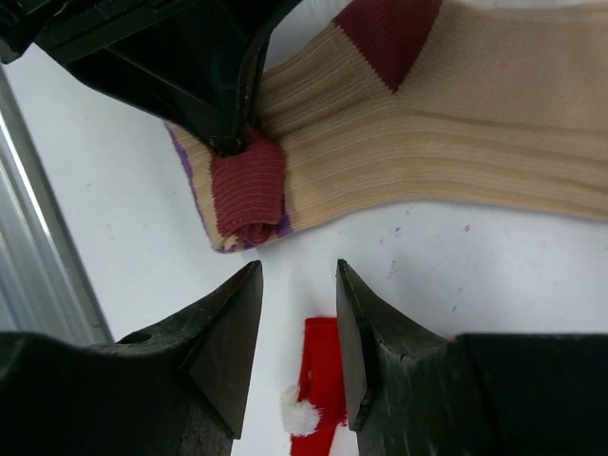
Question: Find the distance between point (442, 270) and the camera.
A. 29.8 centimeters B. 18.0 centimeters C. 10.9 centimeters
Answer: B

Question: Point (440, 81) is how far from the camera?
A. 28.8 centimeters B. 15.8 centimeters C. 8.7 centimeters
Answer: B

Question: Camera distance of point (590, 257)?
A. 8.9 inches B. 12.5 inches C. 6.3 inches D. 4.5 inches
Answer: C

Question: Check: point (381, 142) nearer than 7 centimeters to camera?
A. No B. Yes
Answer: A

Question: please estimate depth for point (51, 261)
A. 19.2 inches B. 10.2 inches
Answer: B

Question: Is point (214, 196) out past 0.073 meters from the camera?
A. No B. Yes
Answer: B

